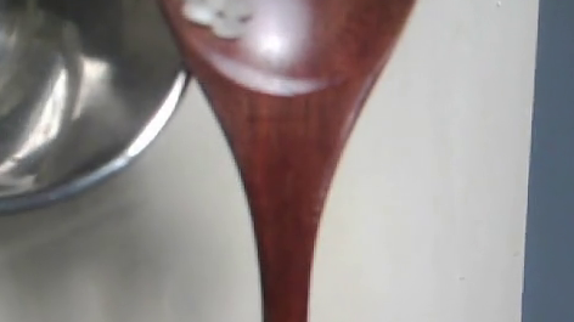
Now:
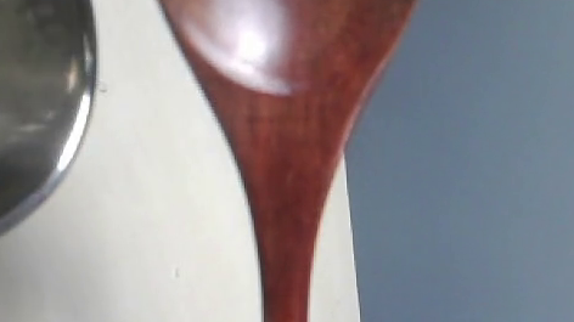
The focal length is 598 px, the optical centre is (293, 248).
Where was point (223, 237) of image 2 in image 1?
[363, 262]
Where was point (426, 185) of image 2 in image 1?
out of view
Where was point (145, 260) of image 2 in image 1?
hidden
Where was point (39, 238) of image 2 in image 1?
[167, 228]
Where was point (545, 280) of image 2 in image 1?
out of view
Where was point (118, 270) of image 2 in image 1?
[243, 275]
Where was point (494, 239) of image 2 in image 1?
out of view
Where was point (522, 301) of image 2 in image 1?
out of view
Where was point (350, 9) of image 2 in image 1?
moved
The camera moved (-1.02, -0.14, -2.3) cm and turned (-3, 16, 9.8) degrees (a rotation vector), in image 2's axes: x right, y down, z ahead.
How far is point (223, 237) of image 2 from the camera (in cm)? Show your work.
Match in image 1: (363, 262)
Lens distortion: small
With the camera's turn undone = (363, 262) rotated by (3, -16, -9.8) degrees = (194, 233)
Parallax in x = 194 - 223 = -29 px
Pixels from centre = 194 - 293 = -99 px
Depth = (focal length × move right - pixels from centre × move ahead) / parallax = (598 × (-1.02) - (-99) × (-2.3)) / (-29) = (-609.96 - 227.7) / (-29) = -837.66 / (-29) = 28.9 cm
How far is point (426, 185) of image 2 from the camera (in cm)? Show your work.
Match in image 1: out of view, so can't triangulate
Depth ≈ 70.5 cm
